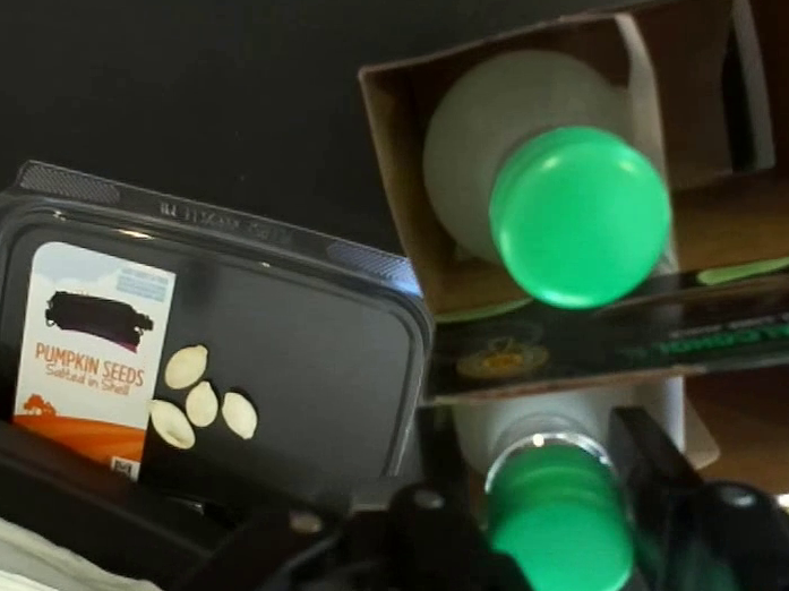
Operator: Looking at the plastic lid near <577, 198>, how wide is it? No need to be exact.
Robot: About 3 centimeters, judging by the image.
Operator: Give me the range from the camera to the plastic lid near <577, 198>. No need to be exact.
Robot: About 13 centimeters from the camera.
